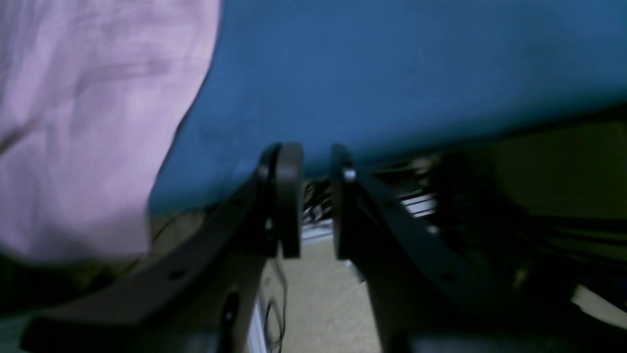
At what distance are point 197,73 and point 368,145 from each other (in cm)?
17.0

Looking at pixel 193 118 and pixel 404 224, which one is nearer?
pixel 404 224

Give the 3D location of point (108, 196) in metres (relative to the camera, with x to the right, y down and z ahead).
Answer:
(-0.195, 0.018, 0.252)

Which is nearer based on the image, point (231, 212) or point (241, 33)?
point (231, 212)

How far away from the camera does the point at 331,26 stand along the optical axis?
0.23 metres

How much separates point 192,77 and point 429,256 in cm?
25.7

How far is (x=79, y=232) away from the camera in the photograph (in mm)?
254

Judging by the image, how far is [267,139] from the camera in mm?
236

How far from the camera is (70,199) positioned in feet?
0.84

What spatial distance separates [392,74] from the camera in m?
0.22

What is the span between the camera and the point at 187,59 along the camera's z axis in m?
0.25

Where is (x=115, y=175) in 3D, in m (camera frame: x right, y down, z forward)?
(-0.188, -0.001, 0.252)

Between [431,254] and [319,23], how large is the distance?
0.23 m

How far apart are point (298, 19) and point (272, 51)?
36mm

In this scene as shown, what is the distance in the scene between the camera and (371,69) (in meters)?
0.23

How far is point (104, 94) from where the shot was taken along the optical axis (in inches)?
10.17

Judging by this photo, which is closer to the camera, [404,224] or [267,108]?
[404,224]
